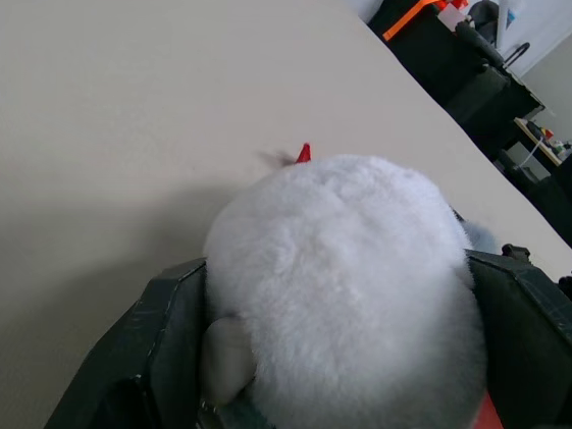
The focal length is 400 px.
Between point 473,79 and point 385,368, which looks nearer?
point 385,368

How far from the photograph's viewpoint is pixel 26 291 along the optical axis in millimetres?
92

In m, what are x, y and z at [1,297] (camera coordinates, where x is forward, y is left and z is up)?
(0.089, 0.063, -0.018)

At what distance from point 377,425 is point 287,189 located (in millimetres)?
53

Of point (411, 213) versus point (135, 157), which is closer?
point (411, 213)

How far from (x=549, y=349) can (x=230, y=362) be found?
0.182 ft

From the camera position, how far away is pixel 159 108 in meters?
0.165

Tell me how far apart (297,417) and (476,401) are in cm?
3.6

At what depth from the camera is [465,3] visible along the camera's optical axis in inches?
41.54

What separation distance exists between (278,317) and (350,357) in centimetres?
1.5

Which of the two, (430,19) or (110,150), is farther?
(430,19)

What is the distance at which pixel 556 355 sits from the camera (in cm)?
6.4

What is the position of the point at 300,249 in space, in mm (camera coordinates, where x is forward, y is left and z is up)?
(81, -3, -7)

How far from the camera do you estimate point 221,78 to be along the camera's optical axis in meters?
0.213

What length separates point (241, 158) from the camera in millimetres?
179

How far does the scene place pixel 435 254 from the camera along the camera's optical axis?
89 mm

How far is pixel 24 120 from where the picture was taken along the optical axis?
0.397 feet

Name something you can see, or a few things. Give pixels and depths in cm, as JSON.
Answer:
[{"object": "fluffy greyish-white ball", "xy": [343, 279], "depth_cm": 7.7}]
